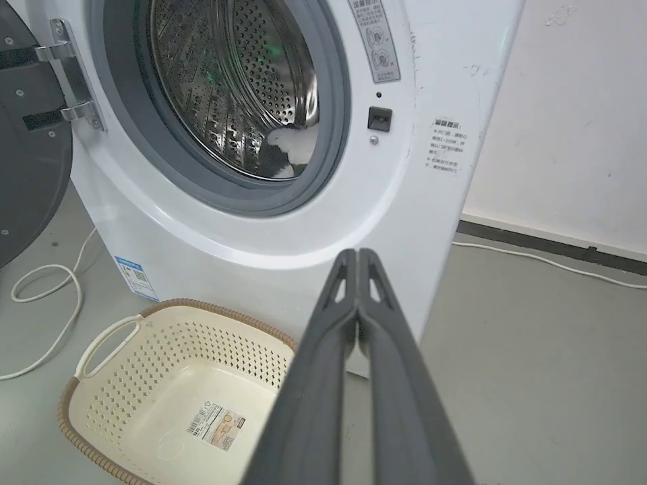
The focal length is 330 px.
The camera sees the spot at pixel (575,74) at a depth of 62 centimetres.
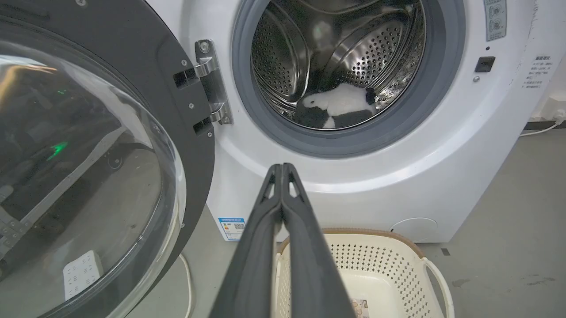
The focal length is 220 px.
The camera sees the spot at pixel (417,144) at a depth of 39 centimetres.
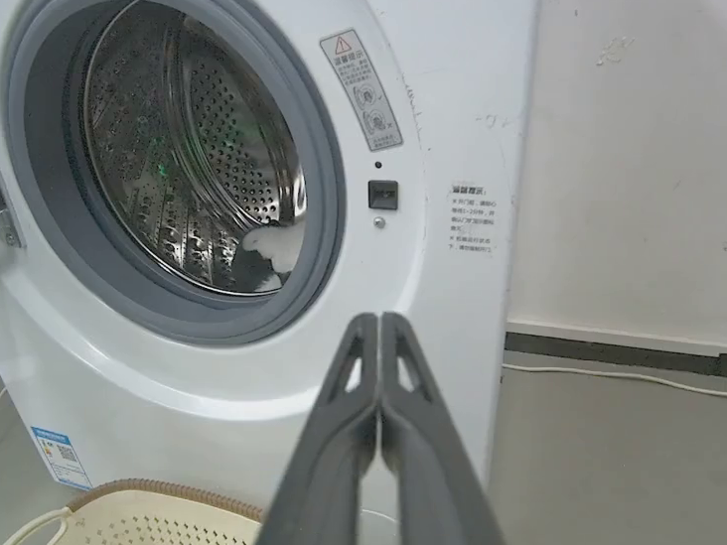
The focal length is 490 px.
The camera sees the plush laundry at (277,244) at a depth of 66 centimetres.
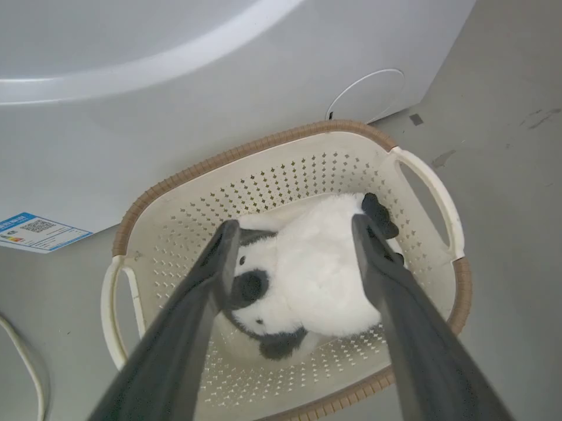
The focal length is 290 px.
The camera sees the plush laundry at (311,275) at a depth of 27 centimetres.
